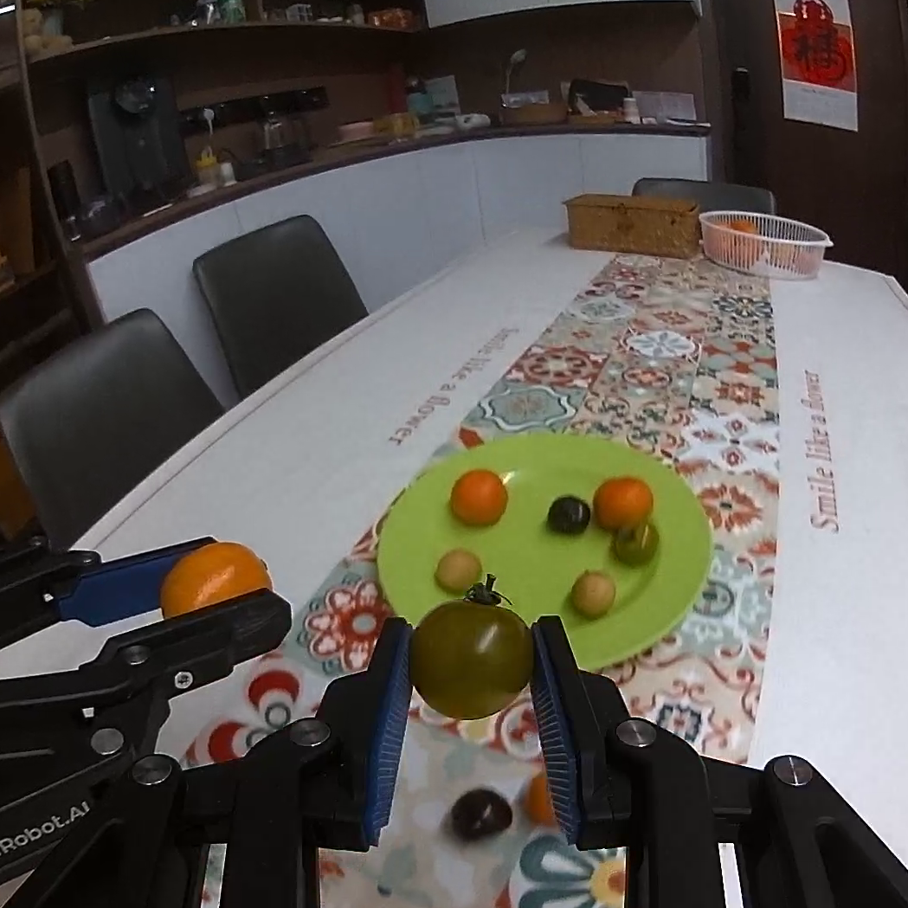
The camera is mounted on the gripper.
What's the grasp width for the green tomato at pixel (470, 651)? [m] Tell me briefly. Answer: The green tomato at pixel (470, 651): about 0.027 meters.
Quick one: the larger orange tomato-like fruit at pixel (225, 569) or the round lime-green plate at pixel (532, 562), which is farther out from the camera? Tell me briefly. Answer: The round lime-green plate, I'd say.
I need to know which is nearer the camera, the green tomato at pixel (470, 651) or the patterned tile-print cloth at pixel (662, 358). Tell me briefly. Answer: The green tomato is nearer.
